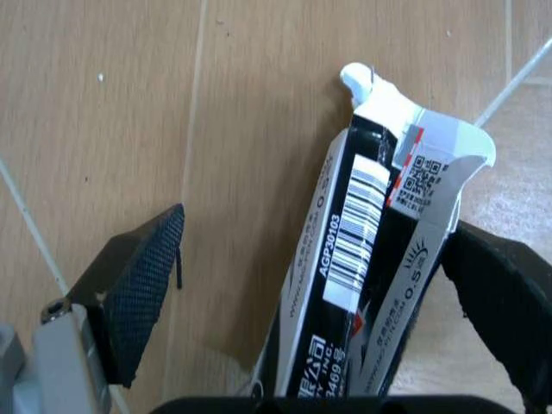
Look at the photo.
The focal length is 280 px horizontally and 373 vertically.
<question>How much distance separates the camera from the point at (422, 341)?
[A] 0.212 m
[B] 0.121 m
[C] 0.040 m
[D] 0.069 m</question>
<answer>[B] 0.121 m</answer>
<question>Depth check: is the point at (12, 136) in front of the flattened black-and-white printed wrapper at (362, 250) from the camera's point of view?
[A] Yes
[B] No</question>
<answer>[B] No</answer>
<question>Quick sanity check: the point at (313, 123) more than 0.2 m out from the camera?
[A] Yes
[B] No</question>
<answer>[B] No</answer>
